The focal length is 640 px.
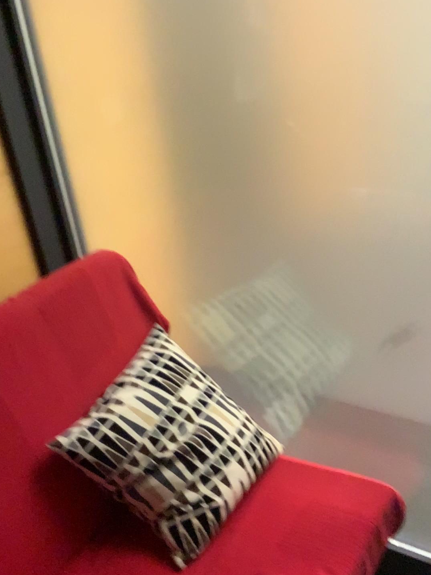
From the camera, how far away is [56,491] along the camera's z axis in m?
1.41

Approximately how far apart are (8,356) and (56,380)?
0.14 metres

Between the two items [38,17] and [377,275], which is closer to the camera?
[38,17]

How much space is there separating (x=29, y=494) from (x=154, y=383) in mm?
366

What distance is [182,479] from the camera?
138 centimetres

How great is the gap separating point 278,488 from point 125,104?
1.05 m

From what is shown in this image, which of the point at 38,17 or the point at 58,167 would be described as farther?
the point at 58,167

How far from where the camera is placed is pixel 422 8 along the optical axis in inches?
42.8

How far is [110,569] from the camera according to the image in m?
1.33

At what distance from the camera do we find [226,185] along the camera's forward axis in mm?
1733

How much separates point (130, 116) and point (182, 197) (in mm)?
249

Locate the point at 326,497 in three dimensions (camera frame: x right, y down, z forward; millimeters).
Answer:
(249, 473, 1428)

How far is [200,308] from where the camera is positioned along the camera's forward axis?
1740 millimetres

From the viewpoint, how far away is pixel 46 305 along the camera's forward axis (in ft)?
4.76

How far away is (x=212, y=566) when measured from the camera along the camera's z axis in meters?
1.29

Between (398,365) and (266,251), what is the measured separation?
0.63m

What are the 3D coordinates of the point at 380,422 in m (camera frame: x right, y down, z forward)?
(0.42, 0.34, 1.61)

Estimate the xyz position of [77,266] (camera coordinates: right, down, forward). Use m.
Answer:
(-0.33, -0.05, 1.53)

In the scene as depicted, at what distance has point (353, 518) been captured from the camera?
1.37 meters

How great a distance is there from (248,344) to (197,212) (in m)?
0.38
